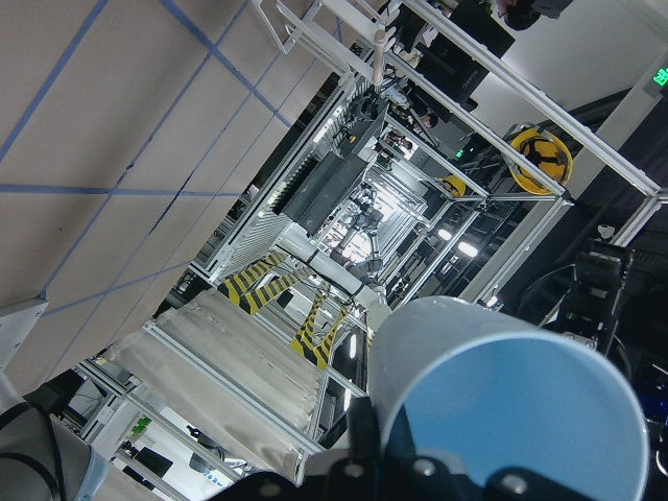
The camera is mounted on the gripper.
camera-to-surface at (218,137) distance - 35.2 inches
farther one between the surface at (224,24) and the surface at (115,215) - the surface at (115,215)
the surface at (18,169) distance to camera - 18.3 inches
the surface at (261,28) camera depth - 29.0 inches
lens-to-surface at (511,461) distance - 7.1 inches
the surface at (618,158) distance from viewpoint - 50.1 inches
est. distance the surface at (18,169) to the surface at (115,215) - 10.7 inches
